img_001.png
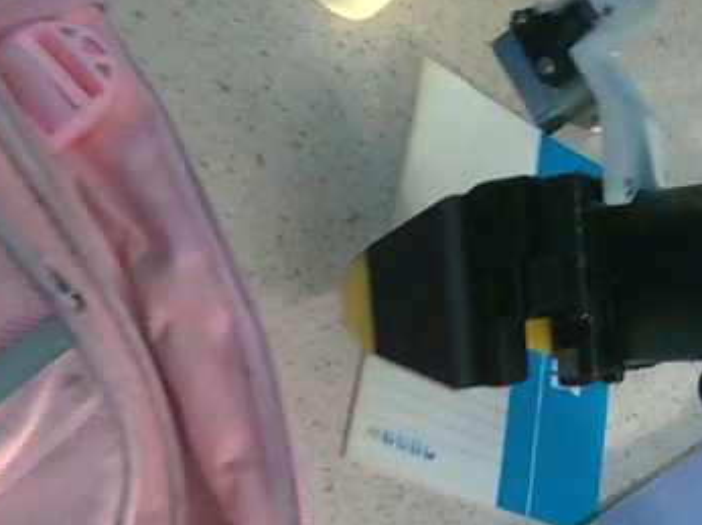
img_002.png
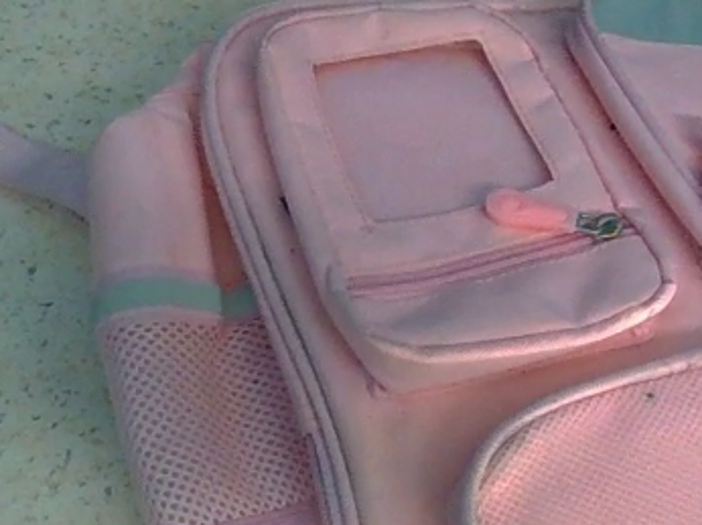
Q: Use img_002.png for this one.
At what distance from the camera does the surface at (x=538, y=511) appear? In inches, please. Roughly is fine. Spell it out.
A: Eight inches.
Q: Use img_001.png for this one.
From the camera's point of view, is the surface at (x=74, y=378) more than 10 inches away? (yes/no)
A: No.
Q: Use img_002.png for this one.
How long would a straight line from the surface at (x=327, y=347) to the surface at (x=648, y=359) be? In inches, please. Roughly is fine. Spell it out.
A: Four inches.
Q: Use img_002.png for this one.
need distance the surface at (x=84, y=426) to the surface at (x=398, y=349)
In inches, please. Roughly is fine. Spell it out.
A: Five inches.
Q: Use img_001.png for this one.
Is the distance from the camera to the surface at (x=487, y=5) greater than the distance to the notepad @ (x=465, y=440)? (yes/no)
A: Yes.
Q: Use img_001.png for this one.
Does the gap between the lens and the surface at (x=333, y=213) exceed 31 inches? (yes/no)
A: No.
